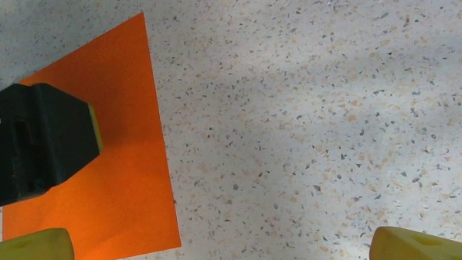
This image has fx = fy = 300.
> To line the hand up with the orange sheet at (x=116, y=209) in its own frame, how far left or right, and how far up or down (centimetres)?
7.9 centimetres to the left and 8.5 centimetres down
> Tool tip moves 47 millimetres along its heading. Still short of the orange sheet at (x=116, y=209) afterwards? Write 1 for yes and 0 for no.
1
